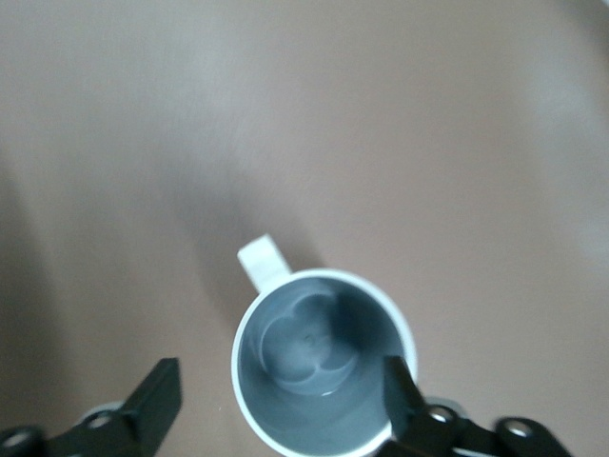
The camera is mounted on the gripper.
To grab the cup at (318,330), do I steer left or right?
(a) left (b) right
(b)
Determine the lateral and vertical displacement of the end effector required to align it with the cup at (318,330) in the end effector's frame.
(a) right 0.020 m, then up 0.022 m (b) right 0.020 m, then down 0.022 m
(b)
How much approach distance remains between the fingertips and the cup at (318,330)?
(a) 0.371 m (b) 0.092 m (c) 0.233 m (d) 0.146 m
(b)
